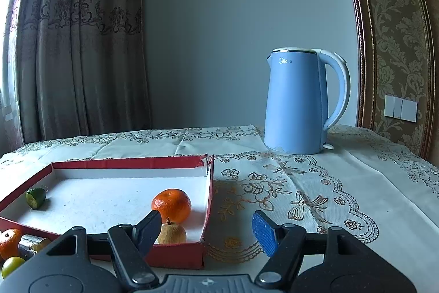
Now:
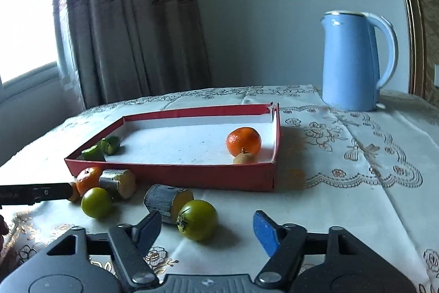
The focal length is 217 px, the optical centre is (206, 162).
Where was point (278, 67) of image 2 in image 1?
[220, 105]
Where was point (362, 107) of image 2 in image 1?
[308, 150]
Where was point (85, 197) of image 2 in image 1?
[5, 267]
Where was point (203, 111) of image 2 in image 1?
[132, 163]
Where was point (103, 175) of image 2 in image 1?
[21, 241]
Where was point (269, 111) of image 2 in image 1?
[203, 164]
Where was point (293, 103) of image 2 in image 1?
[232, 149]
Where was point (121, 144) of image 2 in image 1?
[47, 197]
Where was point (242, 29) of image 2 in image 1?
[187, 65]
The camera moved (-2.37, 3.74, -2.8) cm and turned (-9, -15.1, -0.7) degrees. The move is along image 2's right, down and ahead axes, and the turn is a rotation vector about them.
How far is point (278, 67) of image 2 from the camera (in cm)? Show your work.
Match in image 1: (220, 105)
Lens distortion: too large to triangulate
Depth ≈ 107.7 cm
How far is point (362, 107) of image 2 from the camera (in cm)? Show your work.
Match in image 1: (308, 150)
Lens distortion: too large to triangulate
Depth ≈ 37.5 cm
